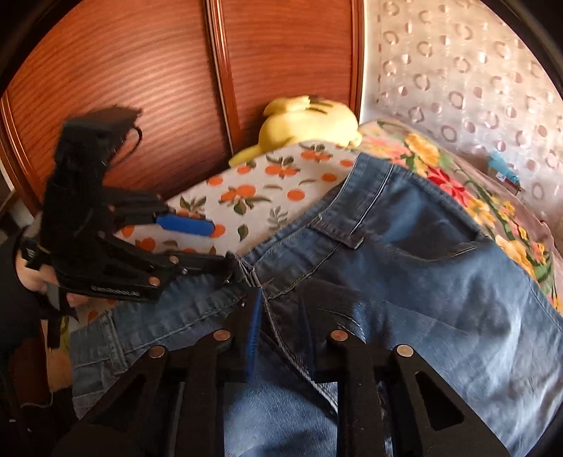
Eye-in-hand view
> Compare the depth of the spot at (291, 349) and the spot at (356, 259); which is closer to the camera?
The spot at (291, 349) is the nearer one.
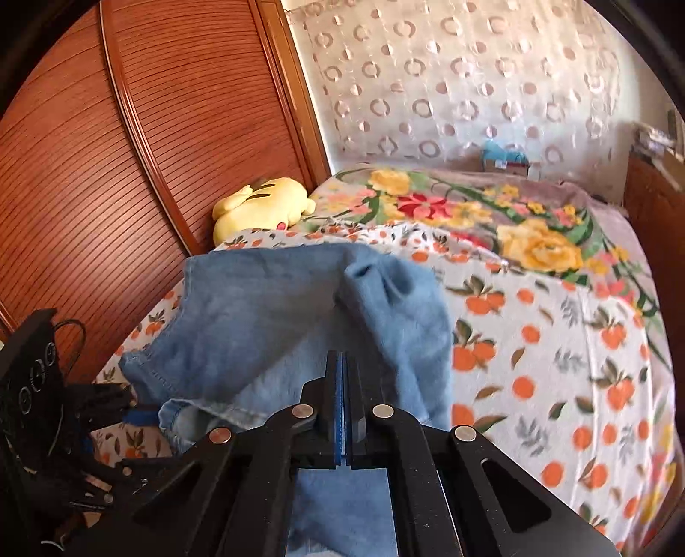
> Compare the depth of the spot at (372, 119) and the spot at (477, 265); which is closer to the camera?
The spot at (477, 265) is the nearer one.
